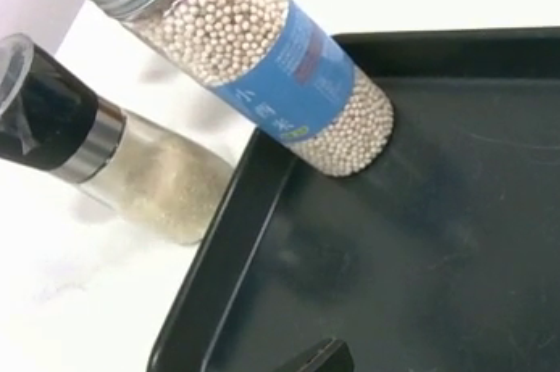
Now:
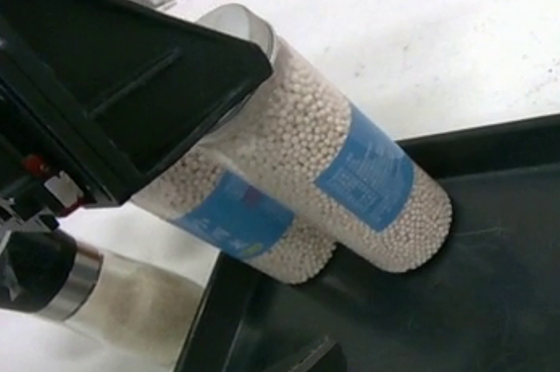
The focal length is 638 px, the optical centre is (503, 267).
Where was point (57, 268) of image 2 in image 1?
[76, 124]
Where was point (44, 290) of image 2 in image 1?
[60, 148]
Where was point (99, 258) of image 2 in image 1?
[121, 119]
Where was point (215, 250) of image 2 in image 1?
[247, 127]
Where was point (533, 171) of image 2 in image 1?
out of view
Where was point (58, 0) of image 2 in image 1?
moved
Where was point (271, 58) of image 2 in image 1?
moved
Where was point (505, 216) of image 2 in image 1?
out of view
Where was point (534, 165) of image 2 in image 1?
out of view
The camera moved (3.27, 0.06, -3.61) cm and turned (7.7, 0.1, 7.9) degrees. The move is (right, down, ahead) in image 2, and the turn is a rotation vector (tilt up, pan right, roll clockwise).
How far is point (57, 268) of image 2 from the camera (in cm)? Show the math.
In image 1: (76, 124)
Lens distortion: too large to triangulate
Depth ≈ 35.7 cm
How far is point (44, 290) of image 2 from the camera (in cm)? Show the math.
In image 1: (60, 148)
Lens distortion: too large to triangulate
Depth ≈ 35.4 cm
